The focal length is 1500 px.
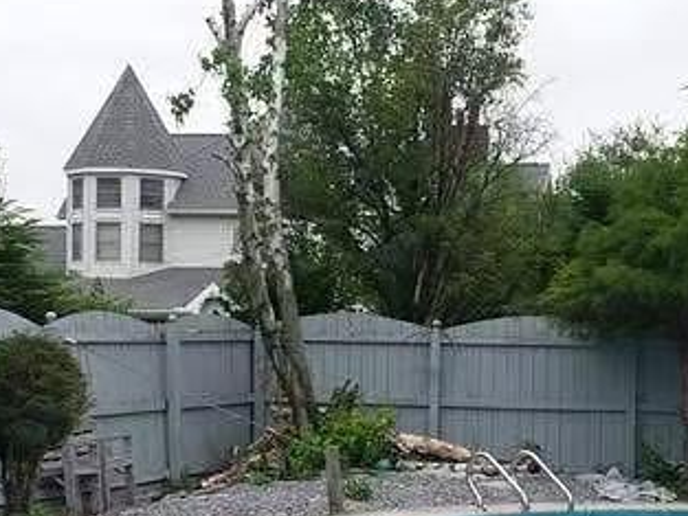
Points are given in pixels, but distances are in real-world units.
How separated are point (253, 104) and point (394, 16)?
123 inches

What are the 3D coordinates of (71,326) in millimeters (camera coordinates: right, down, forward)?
(-2694, 688, 15023)

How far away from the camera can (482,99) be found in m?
22.8

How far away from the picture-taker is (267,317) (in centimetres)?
1751

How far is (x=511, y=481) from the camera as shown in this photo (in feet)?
51.5

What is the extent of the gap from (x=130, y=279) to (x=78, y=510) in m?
24.4

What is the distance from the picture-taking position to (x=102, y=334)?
50.7 feet

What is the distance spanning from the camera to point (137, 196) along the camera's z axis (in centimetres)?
3896

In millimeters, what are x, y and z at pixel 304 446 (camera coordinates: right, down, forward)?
(-439, 2120, 16699)

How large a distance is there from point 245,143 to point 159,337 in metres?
2.44

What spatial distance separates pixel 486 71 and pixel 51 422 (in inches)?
470

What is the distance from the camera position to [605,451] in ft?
60.7

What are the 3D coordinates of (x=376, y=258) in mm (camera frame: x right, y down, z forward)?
(517, 10, 23031)

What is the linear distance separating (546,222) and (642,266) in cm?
672

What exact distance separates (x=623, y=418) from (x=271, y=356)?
4458 mm

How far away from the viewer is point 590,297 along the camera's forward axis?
17.4 m

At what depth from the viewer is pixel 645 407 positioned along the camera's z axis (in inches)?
724

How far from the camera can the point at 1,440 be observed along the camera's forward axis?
1235cm
